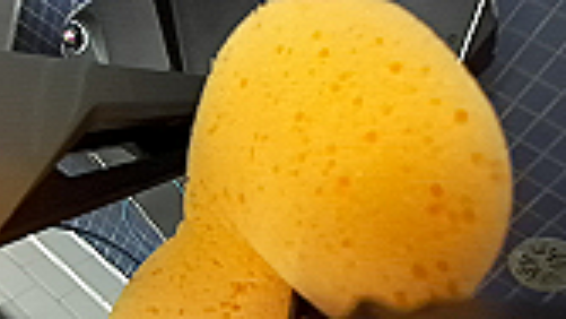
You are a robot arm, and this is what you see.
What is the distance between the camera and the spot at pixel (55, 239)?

About 96.7 cm.

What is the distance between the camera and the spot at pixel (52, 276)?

About 86.3 cm.

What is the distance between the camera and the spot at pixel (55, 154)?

About 12.7 cm.

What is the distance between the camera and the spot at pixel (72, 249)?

About 96.7 cm.

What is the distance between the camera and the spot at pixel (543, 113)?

About 57.9 cm.

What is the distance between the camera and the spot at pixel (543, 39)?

About 55.4 cm.

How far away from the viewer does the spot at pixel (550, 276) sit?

About 63.6 cm.

